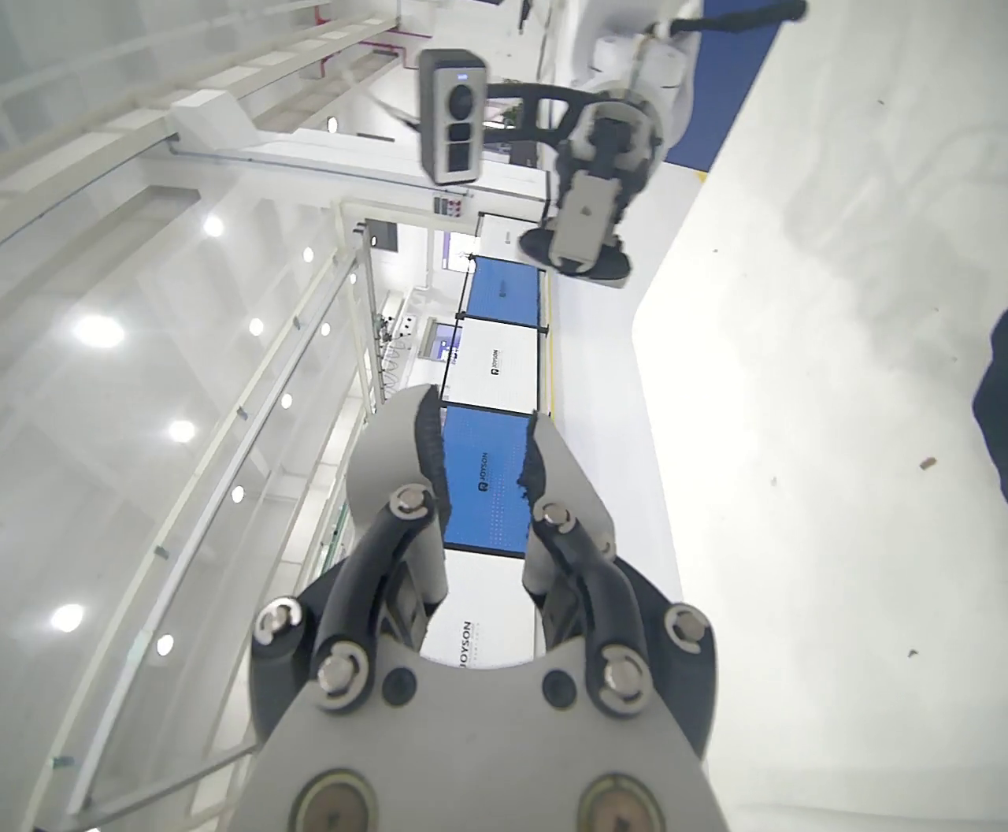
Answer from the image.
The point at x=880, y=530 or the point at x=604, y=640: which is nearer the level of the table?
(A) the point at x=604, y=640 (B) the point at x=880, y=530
(B) the point at x=880, y=530
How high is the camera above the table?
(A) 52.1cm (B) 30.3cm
(B) 30.3cm
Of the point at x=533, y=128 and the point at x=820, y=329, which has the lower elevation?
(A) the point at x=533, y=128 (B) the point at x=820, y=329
(B) the point at x=820, y=329
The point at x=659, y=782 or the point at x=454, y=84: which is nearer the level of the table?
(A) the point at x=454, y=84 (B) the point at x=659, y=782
(B) the point at x=659, y=782
